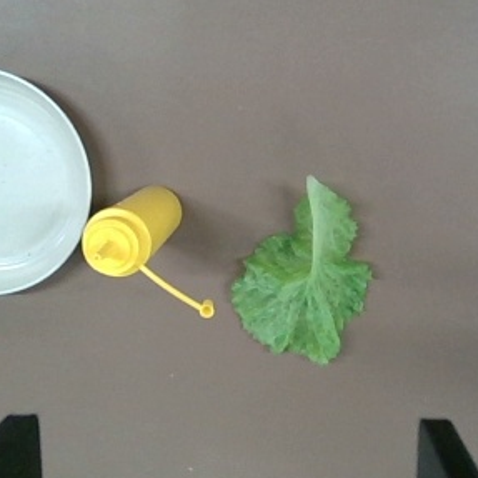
Q: I'd like to know the width of the lettuce at (308, 280). [centimetres] No need to be exact. Tell me briefly.
A: 11 centimeters wide.
